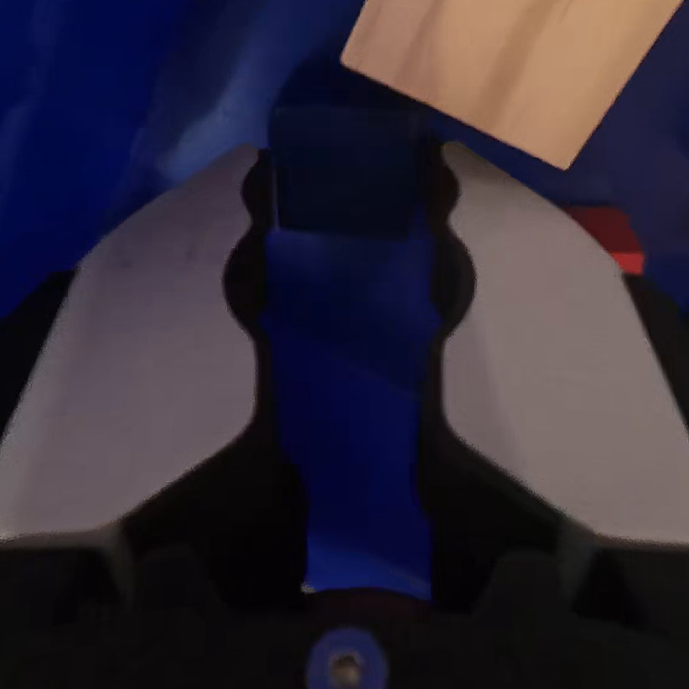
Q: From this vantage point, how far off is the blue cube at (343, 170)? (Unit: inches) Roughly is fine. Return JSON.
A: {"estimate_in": 5}
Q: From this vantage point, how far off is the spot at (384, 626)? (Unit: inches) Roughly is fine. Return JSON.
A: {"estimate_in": 2}
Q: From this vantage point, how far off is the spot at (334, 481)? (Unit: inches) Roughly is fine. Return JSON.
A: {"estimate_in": 6}
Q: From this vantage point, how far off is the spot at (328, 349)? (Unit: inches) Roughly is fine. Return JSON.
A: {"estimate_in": 7}
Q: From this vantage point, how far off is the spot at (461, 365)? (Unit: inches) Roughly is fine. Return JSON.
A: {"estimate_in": 3}
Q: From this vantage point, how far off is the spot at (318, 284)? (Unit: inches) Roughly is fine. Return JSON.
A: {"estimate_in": 7}
